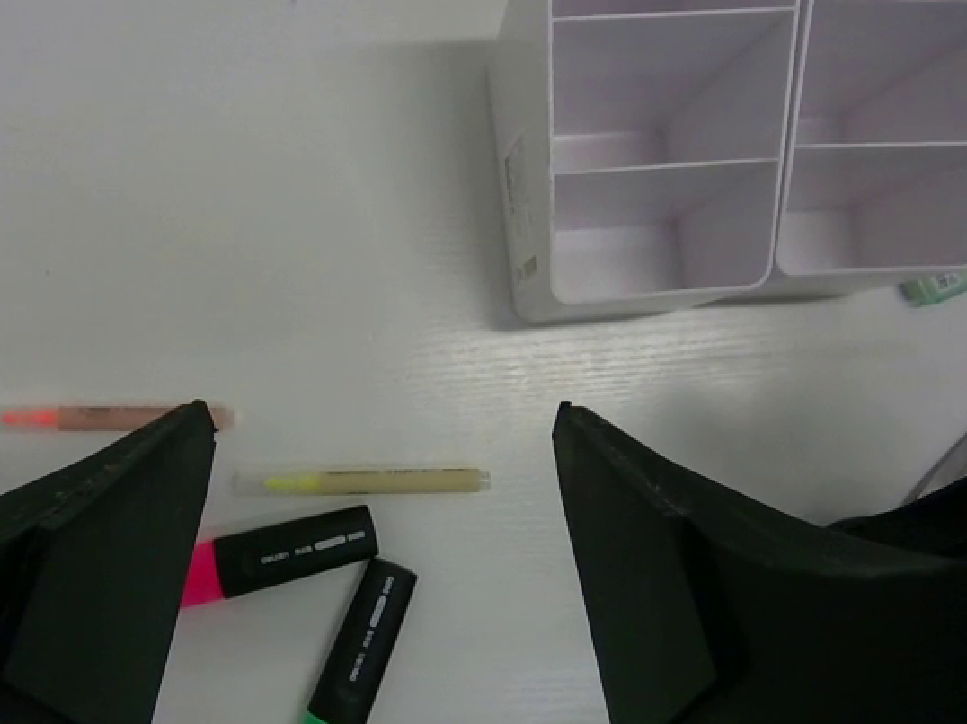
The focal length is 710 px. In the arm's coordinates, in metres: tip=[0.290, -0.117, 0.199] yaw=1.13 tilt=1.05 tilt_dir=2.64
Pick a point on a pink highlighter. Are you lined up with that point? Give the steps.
Pink highlighter: at (239, 565)
Where the gripper would land, going straight down: (362, 442)
Error right in the picture ≈ -0.055 m
Error up in the picture ≈ -0.055 m
Picture right, in the arm's axes = (cos(yaw), sin(yaw)) = (cos(1.13), sin(1.13)) = (0.427, 0.904)
Picture up, in the arm's axes = (-sin(yaw), cos(yaw)) = (-0.904, 0.427)
Move = error right × picture right + error up × picture up = -0.055 × (0.427, 0.904) + (-0.055) × (-0.904, 0.427) = (0.026, -0.073) m
New position = tip + move = (0.290, -0.117) + (0.026, -0.073) = (0.316, -0.190) m
Distance to move = √(0.026² + (-0.073)²) = 0.077 m
Lined up (within 0.02 m)? 0.077 ≥ 0.02, so no
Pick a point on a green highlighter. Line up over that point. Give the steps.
Green highlighter: at (344, 696)
Where the gripper would land, going straight down: (362, 442)
Error right in the picture ≈ -0.009 m
Error up in the picture ≈ -0.113 m
Picture right, in the arm's axes = (cos(yaw), sin(yaw)) = (cos(1.13), sin(1.13)) = (0.427, 0.904)
Picture up, in the arm's axes = (-sin(yaw), cos(yaw)) = (-0.904, 0.427)
Move = error right × picture right + error up × picture up = -0.009 × (0.427, 0.904) + (-0.113) × (-0.904, 0.427) = (0.098, -0.056) m
New position = tip + move = (0.290, -0.117) + (0.098, -0.056) = (0.388, -0.173) m
Distance to move = √(0.098² + (-0.056)²) = 0.113 m
Already lined up (within 0.02 m)? 0.113 ≥ 0.02, so no
